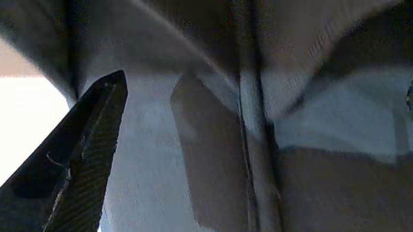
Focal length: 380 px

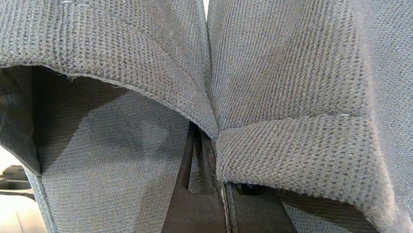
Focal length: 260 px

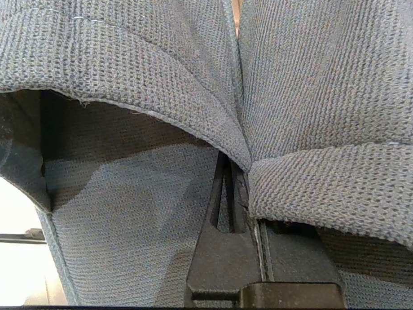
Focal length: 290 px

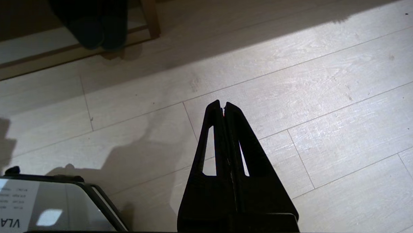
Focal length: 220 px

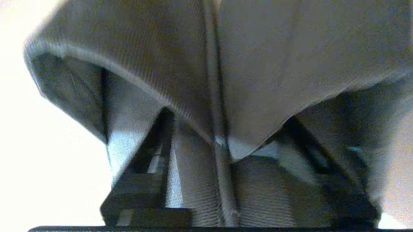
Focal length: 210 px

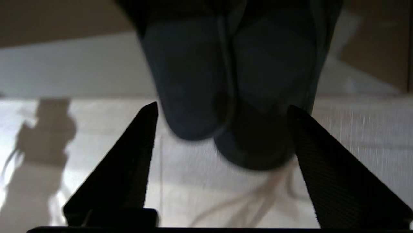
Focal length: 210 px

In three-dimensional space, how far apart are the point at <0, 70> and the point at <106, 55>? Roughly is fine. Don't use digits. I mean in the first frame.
three inches
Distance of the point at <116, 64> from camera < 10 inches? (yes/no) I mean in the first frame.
yes
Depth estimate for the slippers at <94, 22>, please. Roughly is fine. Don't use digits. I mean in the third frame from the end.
twenty-five inches
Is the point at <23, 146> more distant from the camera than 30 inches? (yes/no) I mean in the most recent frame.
no
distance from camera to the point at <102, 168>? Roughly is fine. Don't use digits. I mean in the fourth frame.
twenty-five inches
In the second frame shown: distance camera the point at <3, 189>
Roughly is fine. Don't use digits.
twelve inches
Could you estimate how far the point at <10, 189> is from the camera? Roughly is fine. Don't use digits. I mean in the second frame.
twelve inches
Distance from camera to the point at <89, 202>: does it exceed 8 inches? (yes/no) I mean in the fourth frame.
yes
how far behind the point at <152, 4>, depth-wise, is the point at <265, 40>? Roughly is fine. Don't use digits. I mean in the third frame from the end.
seven inches
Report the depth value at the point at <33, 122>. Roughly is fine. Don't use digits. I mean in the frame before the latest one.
seven inches
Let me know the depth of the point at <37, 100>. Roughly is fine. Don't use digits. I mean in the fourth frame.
twenty-six inches
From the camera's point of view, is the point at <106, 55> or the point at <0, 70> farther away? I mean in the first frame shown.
the point at <0, 70>
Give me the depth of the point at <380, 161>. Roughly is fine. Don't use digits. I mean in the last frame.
nine inches
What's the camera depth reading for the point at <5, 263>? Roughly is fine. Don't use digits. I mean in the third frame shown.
fifteen inches
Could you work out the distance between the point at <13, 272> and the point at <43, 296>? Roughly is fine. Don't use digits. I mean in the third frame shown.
two inches
